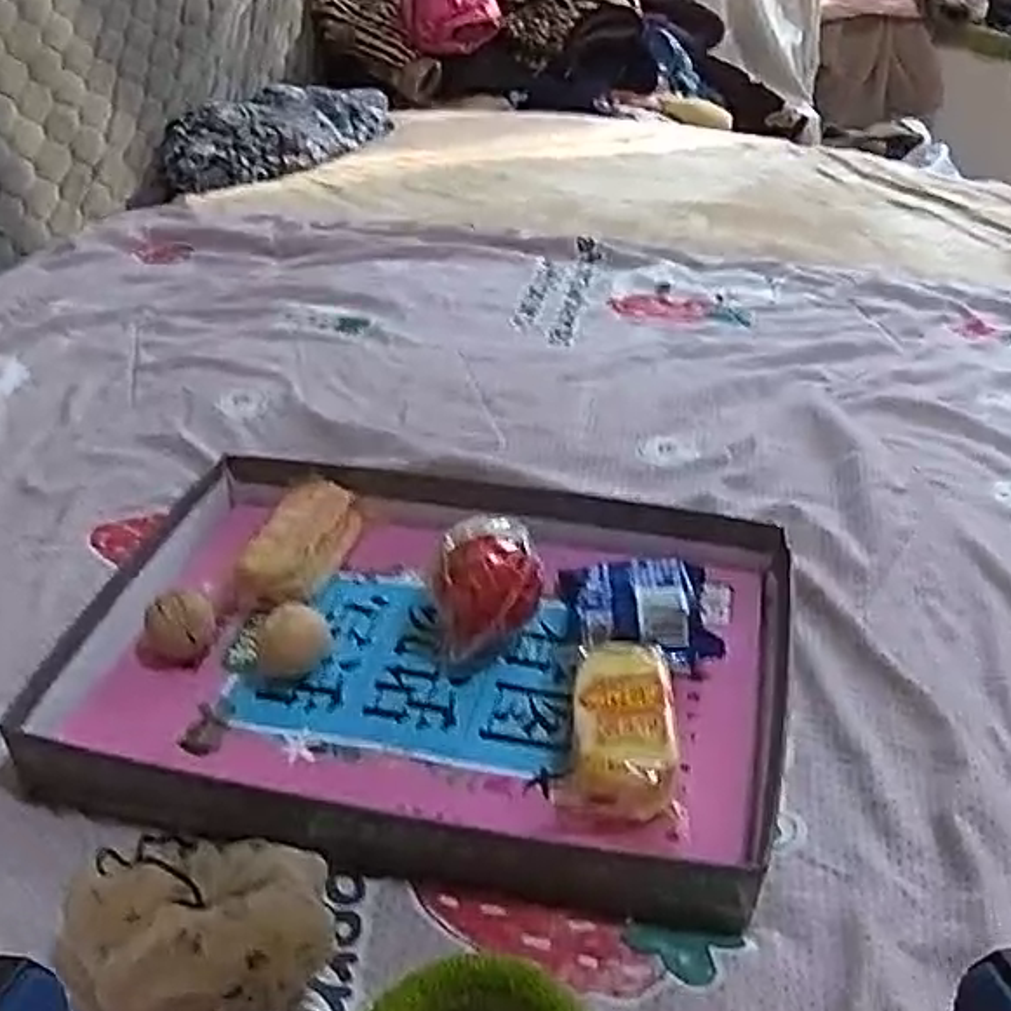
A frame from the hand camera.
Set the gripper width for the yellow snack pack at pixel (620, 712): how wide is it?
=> Around 0.040 m across.
